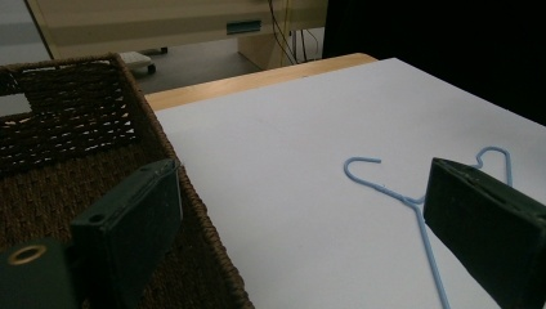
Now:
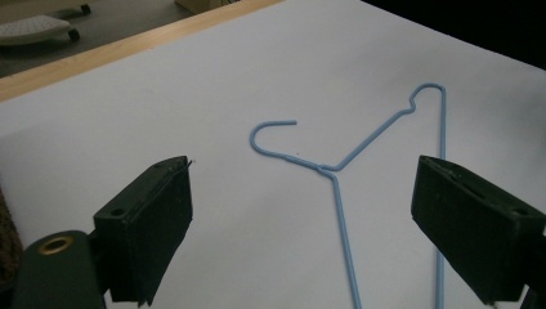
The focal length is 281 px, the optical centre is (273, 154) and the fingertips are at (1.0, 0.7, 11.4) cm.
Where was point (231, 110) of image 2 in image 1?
[326, 143]
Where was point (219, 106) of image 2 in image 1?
[316, 139]
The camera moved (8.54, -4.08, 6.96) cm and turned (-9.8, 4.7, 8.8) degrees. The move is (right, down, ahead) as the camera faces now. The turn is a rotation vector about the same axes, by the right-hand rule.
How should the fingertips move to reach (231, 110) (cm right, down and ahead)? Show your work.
Match in image 1: (326, 143)
Lens distortion: small
Corrected for the turn = (326, 143) rotated by (9.8, -4.7, -8.8) degrees = (297, 88)
Disparity in x = 297 − 231 = 66 px
Pixels from centre = 297 − 273 = 24 px
Depth = (focal length × move right − pixels from centre × move ahead) / disparity = (281 × 8.54 − 24 × 6.96) / 66 = (2399.74 − 167.04) / 66 = 2232.7 / 66 = 33.8 cm
Right of the camera = (x − centre x) × depth / focal length = (231 − 273) × 33.8 / 281 = -5.1 cm
Down from the camera = (y − centre y) × depth / focal length = (110 − 154) × 33.8 / 281 = -5.3 cm
From the fingertips = (right, down, depth) − fingertips = (-5.1, -5.3, 33.8) − (1.0, 0.7, 11.4) = (-6.1, -6.0, 22.4) cm
Between the fingers? no
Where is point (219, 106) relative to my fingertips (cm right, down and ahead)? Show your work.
Match in image 1: (316, 139)
Lens distortion: small
Corrected for the turn = (316, 139) rotated by (9.8, -4.7, -8.8) degrees = (287, 86)
Disparity in x = 287 − 219 = 68 px
Pixels from centre = 287 − 273 = 14 px
Depth = (focal length × move right − pixels from centre × move ahead) / disparity = (281 × 8.54 − 14 × 6.96) / 68 = (2399.74 − 97.44) / 68 = 2302.3 / 68 = 33.9 cm
Right of the camera = (x − centre x) × depth / focal length = (219 − 273) × 33.9 / 281 = -6.5 cm
Down from the camera = (y − centre y) × depth / focal length = (106 − 154) × 33.9 / 281 = -5.8 cm
From the fingertips = (right, down, depth) − fingertips = (-6.5, -5.8, 33.9) − (1.0, 0.7, 11.4) = (-7.5, -6.5, 22.5) cm
Between the fingers? no
